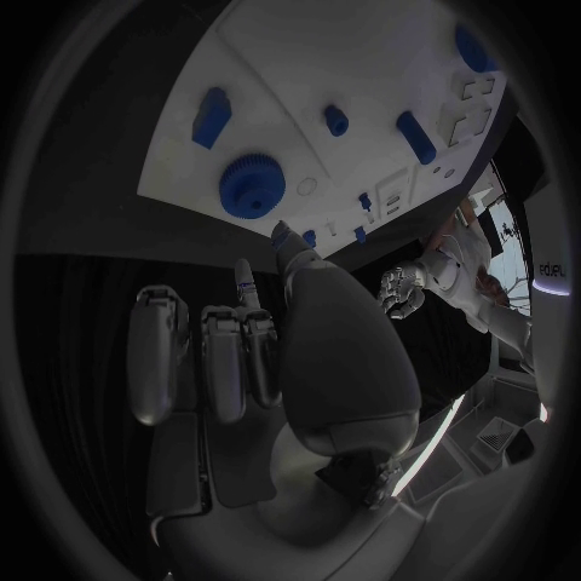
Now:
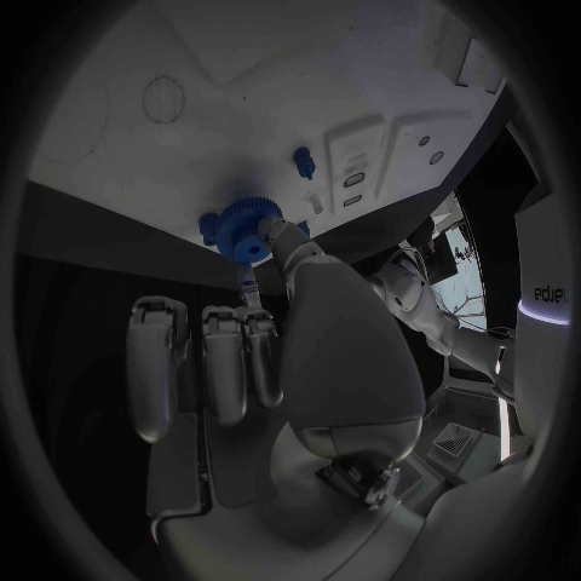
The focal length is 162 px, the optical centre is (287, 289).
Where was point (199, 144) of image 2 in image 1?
[315, 200]
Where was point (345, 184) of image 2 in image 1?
[387, 204]
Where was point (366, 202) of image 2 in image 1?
[402, 209]
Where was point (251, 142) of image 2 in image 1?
[339, 196]
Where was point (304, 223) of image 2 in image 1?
[360, 227]
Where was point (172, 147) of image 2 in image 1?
[302, 202]
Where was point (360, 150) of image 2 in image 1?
[395, 188]
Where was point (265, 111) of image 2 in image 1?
[348, 183]
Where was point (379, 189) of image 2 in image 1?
[410, 200]
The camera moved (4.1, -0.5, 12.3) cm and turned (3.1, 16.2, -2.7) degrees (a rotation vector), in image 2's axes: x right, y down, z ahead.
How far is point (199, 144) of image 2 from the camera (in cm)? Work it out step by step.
Same point in image 1: (315, 200)
Lens distortion: too large to triangulate
Estimated depth ≈ 8.1 cm
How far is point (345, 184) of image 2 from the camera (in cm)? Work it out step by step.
Same point in image 1: (387, 204)
Lens distortion: too large to triangulate
Estimated depth ≈ 15.6 cm
